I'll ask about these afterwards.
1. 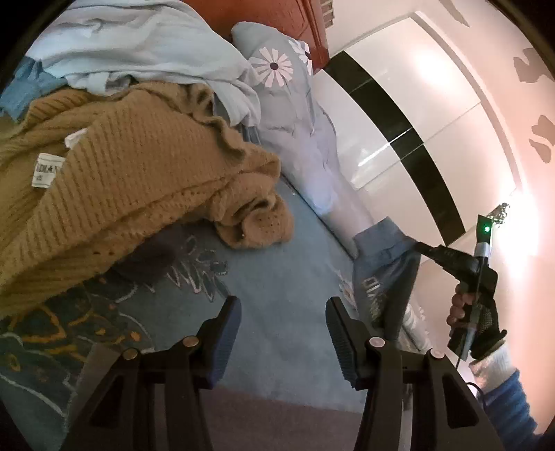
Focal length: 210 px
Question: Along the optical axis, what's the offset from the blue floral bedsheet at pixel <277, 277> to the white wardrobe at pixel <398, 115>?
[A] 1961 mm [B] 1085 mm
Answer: [B]

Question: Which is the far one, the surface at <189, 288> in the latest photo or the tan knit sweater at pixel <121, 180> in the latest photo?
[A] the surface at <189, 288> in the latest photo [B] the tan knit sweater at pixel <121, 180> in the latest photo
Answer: [A]

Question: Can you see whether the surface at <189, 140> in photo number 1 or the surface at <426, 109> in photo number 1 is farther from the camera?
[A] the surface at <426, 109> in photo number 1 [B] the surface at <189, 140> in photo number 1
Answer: [A]

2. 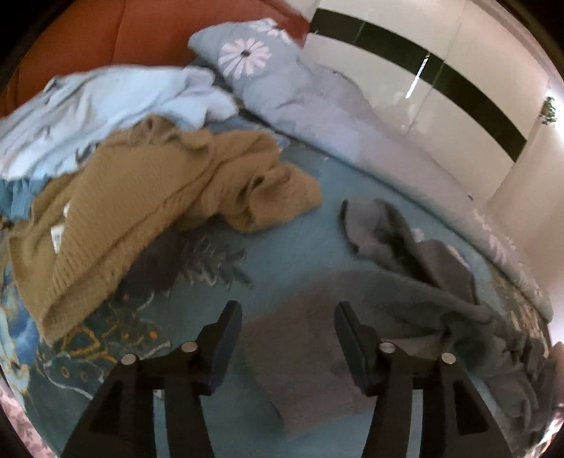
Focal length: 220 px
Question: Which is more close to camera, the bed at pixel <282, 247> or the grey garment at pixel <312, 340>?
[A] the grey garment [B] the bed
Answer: [A]

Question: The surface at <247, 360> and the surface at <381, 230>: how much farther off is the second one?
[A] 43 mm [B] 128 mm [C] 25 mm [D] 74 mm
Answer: [B]

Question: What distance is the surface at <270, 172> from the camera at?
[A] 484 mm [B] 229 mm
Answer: [B]

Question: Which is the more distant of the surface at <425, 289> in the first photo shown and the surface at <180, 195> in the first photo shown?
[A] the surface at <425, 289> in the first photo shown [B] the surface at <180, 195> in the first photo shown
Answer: [A]

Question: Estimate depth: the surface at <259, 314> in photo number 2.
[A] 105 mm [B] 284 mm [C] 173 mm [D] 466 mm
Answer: [C]

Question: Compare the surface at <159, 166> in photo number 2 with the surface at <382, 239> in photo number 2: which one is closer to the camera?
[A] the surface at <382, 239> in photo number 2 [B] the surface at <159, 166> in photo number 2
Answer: [B]

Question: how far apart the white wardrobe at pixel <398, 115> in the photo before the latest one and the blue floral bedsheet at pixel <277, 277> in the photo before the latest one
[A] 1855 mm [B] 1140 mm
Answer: [A]

